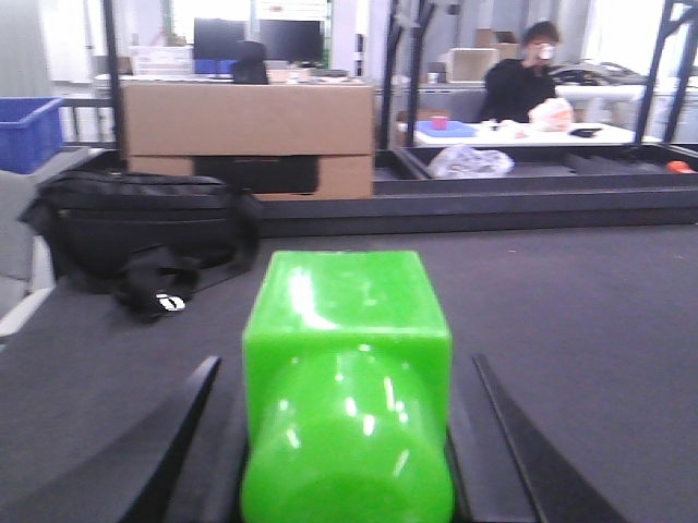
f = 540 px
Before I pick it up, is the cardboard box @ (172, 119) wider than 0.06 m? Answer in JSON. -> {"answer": true}
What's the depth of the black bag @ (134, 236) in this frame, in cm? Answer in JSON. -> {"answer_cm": 83.7}
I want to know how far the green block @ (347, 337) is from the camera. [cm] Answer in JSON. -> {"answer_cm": 9.3}
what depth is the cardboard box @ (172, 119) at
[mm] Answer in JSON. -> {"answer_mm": 953}
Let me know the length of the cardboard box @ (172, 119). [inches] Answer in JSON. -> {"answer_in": 17.2}
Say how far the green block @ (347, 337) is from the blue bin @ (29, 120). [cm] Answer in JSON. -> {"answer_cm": 160.0}
